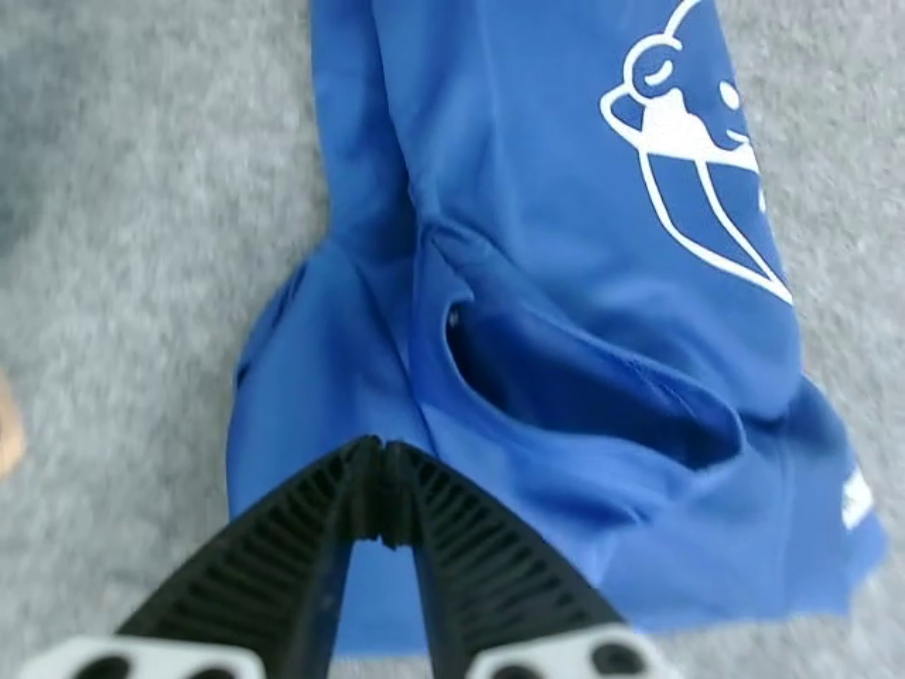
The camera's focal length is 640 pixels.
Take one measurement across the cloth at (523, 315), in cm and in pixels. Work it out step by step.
Physical size ≈ 18.3 cm
Edge pixels: (263, 315), (793, 315)
Size in pixels = 793 − 263 = 530 px
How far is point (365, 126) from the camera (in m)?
0.229
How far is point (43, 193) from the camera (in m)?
0.202
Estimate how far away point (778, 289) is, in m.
0.233
